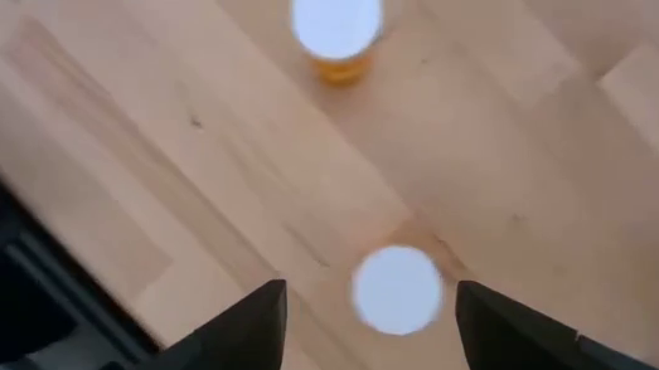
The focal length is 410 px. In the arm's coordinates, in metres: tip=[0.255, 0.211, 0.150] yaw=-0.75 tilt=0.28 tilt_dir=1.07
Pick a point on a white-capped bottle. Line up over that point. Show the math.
White-capped bottle: pixel (397, 291)
Where the gripper would land: (373, 233)
Gap right in the picture ~ 0.013 m
Gap up in the picture ~ -0.022 m
Picture right, in the arm's axes = (cos(yaw), sin(yaw)) = (cos(-0.75), sin(-0.75)) = (0.732, -0.682)
Picture up, in the arm's axes = (-sin(yaw), cos(yaw)) = (0.682, 0.732)
Move = gap right * picture right + gap up * picture up = 0.013 * (0.732, -0.682) + (-0.022) * (0.682, 0.732) = (-0.005, -0.025) m
Goal = tip + move = (0.255, 0.211) + (-0.005, -0.025) = (0.250, 0.186) m
Distance to move = sqrt((-0.005)**2 + (-0.025)**2) = 0.025 m
Lined up to begin with (within 0.02 m)? 0.025 >= 0.02, so no
